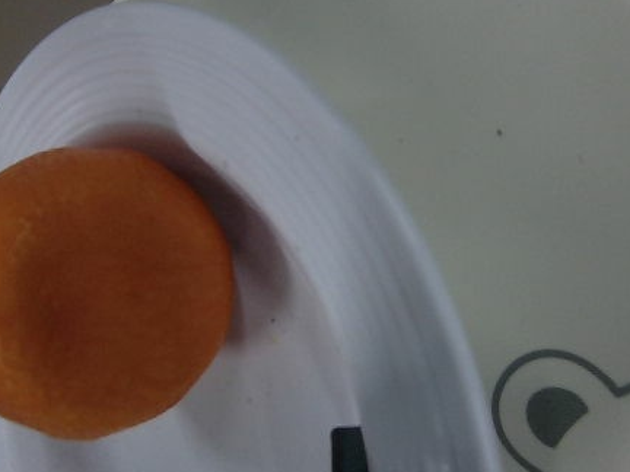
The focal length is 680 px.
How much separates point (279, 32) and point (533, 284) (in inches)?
4.36

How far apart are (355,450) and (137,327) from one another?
0.232 ft

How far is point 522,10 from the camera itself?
0.171m

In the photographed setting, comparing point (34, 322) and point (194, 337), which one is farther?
point (194, 337)

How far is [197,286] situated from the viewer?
0.190 meters

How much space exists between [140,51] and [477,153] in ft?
0.298

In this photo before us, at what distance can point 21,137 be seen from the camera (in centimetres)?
20.8

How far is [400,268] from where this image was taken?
0.456 ft

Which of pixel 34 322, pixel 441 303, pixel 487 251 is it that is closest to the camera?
pixel 441 303

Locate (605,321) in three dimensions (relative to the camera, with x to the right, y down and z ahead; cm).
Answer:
(7.2, 2.1, 16.7)

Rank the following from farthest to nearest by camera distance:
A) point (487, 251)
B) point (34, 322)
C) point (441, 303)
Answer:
point (487, 251) > point (34, 322) > point (441, 303)

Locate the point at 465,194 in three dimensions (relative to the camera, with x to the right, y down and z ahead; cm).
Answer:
(4.1, -1.1, 18.5)

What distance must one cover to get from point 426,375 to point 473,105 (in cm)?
8.0

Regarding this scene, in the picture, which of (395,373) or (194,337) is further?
(194,337)

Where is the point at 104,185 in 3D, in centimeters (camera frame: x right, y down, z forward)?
(-5.7, -1.4, 18.5)

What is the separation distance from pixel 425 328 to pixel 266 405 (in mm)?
78

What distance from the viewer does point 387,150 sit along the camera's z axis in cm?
19.8

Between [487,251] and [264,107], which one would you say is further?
[487,251]

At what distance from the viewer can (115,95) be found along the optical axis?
0.178 meters

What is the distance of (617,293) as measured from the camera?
16.5cm

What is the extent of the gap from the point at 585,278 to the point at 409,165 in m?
0.057

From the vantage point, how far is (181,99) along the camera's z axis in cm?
16.5

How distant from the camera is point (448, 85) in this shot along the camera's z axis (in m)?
0.185
